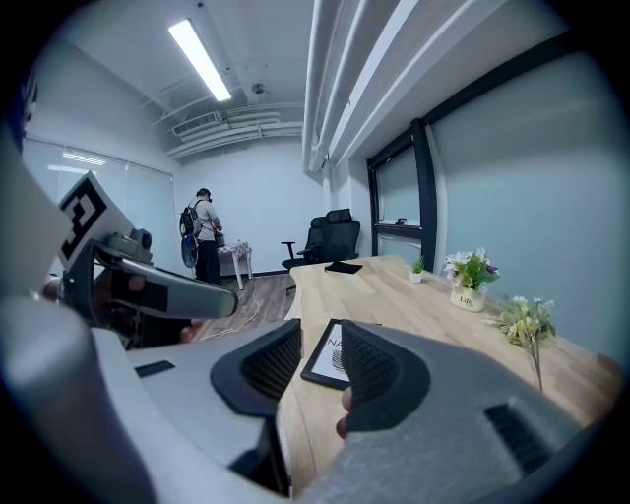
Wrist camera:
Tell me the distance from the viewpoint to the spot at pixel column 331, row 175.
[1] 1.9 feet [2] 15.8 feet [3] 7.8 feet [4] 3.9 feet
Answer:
3
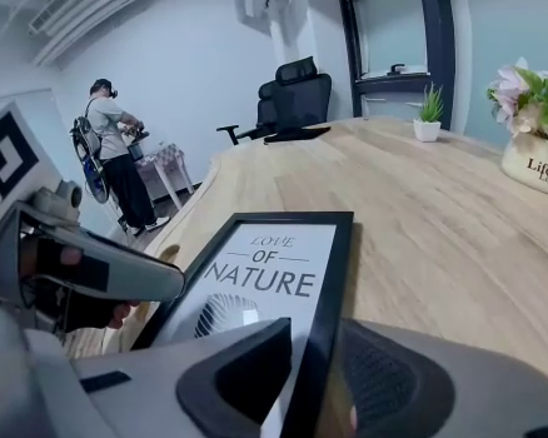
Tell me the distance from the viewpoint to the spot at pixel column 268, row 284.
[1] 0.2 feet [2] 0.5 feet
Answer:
2
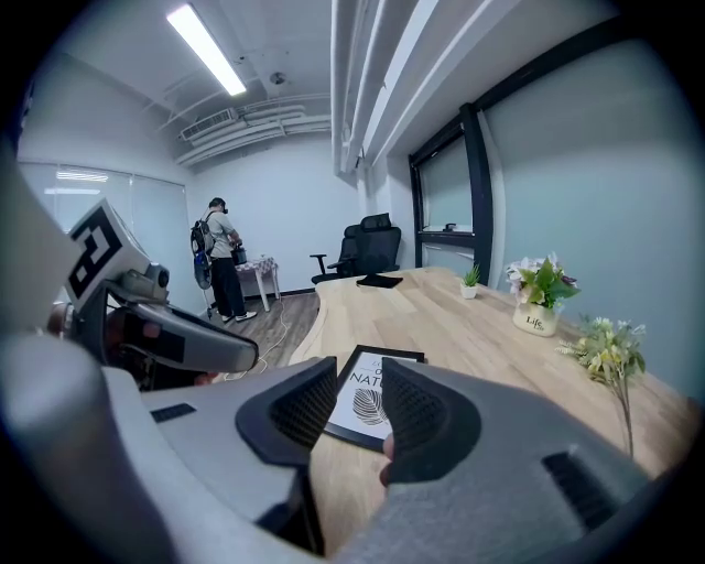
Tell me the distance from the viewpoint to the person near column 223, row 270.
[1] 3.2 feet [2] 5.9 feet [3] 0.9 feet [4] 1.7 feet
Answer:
2
